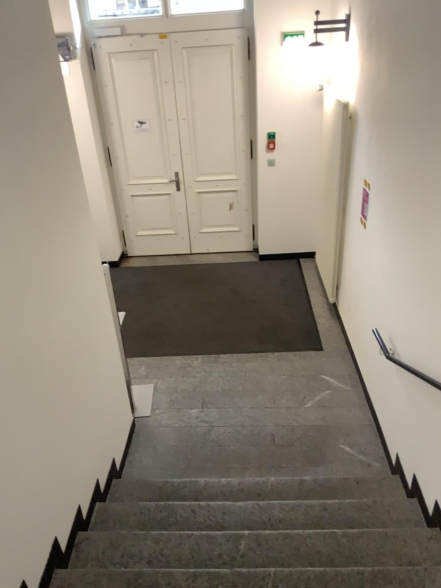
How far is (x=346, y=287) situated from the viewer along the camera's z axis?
4.83 meters

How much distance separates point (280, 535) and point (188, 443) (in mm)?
1308

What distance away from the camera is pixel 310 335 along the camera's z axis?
4.90m

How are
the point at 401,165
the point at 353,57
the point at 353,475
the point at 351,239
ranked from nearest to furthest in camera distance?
the point at 401,165
the point at 353,475
the point at 353,57
the point at 351,239

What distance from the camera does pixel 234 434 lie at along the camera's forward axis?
12.5 ft

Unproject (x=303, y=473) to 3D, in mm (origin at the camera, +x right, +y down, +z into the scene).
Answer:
(571, 1266, 3330)

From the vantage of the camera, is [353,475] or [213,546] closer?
[213,546]

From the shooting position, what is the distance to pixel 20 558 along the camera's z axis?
1.98 metres

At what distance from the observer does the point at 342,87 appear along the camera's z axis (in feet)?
14.7

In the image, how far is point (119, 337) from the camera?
366 centimetres

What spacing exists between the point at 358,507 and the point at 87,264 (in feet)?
7.01

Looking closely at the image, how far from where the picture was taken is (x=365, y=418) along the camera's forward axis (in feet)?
12.8

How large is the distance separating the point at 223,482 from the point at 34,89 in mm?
2547

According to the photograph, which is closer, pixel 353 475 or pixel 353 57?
pixel 353 475

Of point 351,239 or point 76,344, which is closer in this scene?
point 76,344

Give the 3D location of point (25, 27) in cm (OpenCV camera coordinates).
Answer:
(-86, -115, 216)

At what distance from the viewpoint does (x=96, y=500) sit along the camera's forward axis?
2943 millimetres

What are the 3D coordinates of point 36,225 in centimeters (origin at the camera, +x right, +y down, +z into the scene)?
(-81, -28, 215)

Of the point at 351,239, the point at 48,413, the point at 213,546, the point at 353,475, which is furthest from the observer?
the point at 351,239

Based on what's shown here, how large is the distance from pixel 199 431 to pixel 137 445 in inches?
19.4

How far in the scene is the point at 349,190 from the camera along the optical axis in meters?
4.66

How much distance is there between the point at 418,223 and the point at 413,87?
76 centimetres

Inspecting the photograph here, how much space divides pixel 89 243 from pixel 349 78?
290cm
